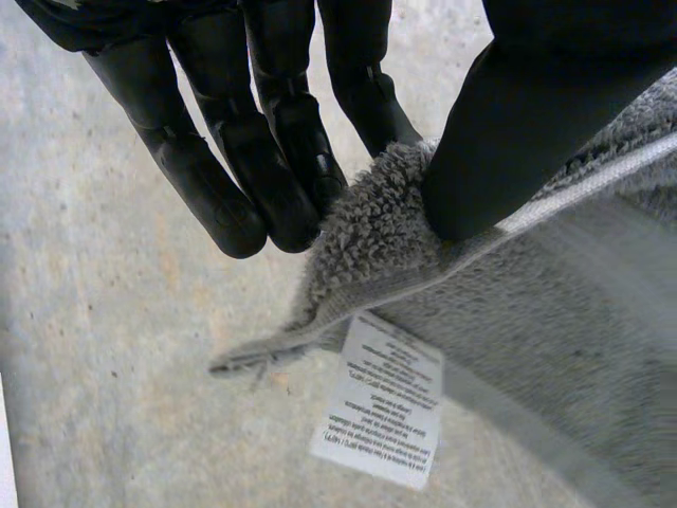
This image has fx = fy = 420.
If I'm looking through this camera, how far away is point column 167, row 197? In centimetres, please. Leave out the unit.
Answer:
58.5
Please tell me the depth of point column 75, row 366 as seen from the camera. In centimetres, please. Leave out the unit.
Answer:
51.5
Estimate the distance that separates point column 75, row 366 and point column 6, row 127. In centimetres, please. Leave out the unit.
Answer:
37.0
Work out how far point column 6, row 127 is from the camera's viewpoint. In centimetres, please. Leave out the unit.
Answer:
59.8
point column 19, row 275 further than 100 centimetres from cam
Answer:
no
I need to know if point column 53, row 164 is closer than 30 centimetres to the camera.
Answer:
no
